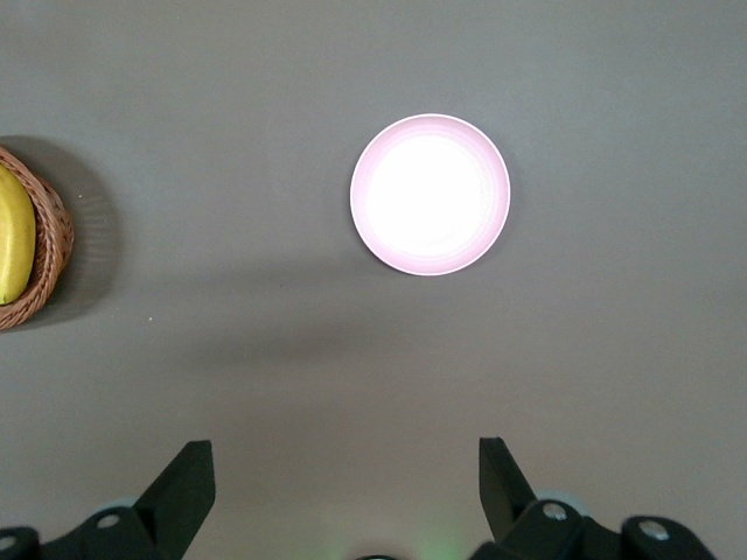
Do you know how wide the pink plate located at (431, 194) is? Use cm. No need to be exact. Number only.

20

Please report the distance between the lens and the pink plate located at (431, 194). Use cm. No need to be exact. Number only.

57

